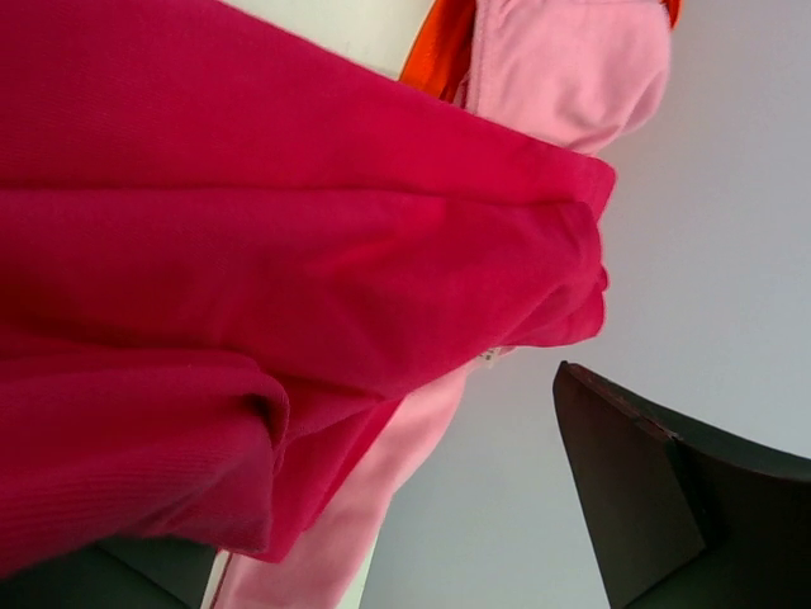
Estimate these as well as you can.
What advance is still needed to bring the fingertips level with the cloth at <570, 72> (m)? 0.147 meters.
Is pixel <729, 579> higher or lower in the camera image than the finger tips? Lower.
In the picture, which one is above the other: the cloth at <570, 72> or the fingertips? The cloth at <570, 72>.
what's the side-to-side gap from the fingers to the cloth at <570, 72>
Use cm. 7.7 centimeters right.
